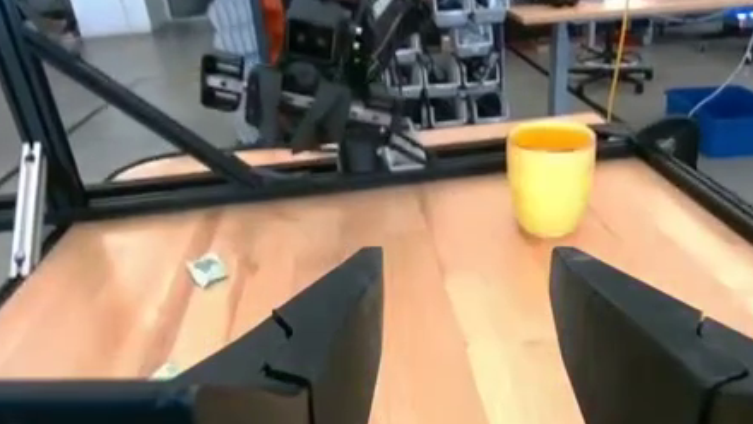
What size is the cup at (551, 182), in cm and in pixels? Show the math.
Real size ≈ 11.9 cm
Endpoints: (551, 120), (551, 236)
Apparent size = 236 - 120 = 116 px
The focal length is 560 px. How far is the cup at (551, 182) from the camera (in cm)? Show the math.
Distance from the camera = focal length * real size / apparent size = 560 * 11.9 / 116 = 57.4 cm
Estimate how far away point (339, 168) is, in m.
0.71
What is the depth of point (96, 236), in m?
0.64
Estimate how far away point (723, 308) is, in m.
0.45
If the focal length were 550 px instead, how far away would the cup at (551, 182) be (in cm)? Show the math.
Distance from the camera = focal length * real size / apparent size = 550 * 11.9 / 116 = 56.4 cm
